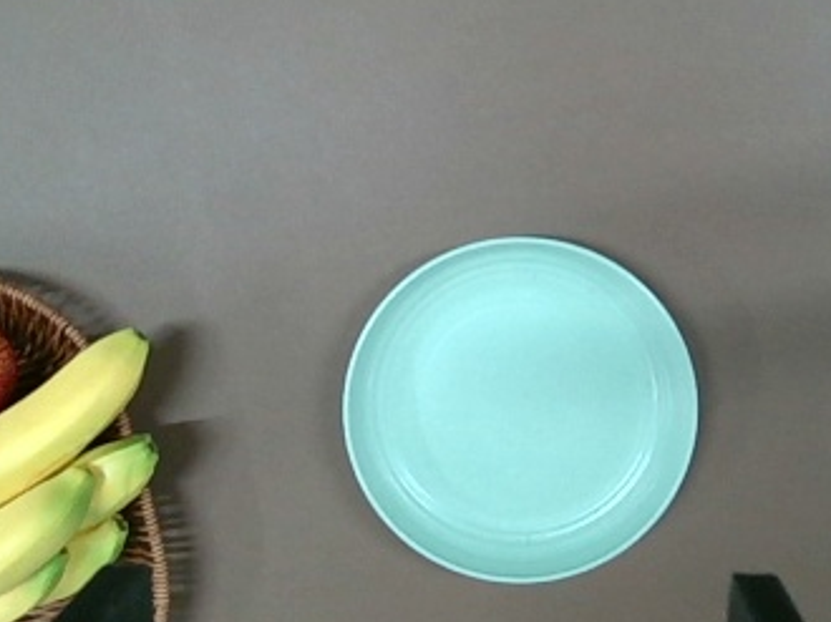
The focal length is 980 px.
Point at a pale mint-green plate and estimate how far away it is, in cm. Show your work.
Location: (522, 386)
Edge pixels: (343, 409), (696, 409)
Span in the image = 696 - 343 = 353 px
True span ≈ 20.1 cm
Distance = focal length * true span / span in the image = 980 * 20.1 / 353 = 55.8 cm
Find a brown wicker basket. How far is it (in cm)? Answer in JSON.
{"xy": [46, 338], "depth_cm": 53.9}
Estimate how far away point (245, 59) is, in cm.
55.3
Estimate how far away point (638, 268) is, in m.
0.56
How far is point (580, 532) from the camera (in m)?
0.57
